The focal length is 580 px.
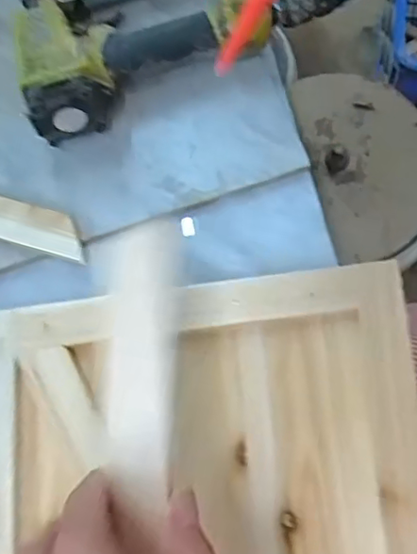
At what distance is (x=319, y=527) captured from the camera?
0.32m

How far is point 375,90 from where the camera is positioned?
0.86m

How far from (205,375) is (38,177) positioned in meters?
0.18

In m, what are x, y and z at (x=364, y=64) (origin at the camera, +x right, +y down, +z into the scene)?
(0.354, -0.480, 1.238)

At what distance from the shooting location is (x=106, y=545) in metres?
0.22

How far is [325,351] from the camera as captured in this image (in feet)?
1.12

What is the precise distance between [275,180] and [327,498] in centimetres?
19.8

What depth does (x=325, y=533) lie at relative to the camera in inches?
12.33

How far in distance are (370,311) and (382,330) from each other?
13 mm

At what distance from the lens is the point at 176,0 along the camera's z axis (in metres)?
0.45

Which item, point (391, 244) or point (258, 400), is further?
point (391, 244)

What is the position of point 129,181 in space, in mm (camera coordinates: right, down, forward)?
(-51, -66, 399)

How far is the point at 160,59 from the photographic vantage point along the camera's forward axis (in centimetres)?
39.4

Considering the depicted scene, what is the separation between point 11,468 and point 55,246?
0.13 metres

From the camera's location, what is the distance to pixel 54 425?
0.34 m

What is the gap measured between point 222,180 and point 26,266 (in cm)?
13.7

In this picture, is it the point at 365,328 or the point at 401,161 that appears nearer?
the point at 365,328

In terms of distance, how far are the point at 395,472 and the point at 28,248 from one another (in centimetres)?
25.9

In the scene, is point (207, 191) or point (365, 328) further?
point (207, 191)

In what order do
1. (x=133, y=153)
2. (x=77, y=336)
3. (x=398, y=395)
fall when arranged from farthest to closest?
(x=133, y=153)
(x=77, y=336)
(x=398, y=395)

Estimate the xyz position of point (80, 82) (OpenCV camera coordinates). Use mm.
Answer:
(-79, -125, 371)

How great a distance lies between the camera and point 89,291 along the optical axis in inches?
15.12

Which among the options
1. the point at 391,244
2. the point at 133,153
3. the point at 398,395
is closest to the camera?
the point at 398,395
